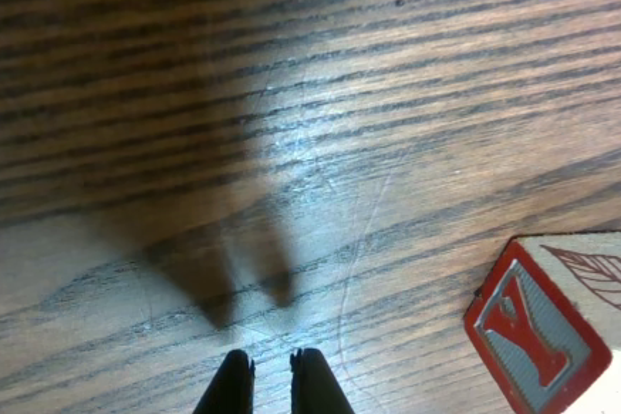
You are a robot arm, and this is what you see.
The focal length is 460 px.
**What distance is the block at x=593, y=327 from the robot's fingertips? A rough figure will do. Reply in plain English.**
The block at x=593, y=327 sits 6 cm from the gripper's fingertips.

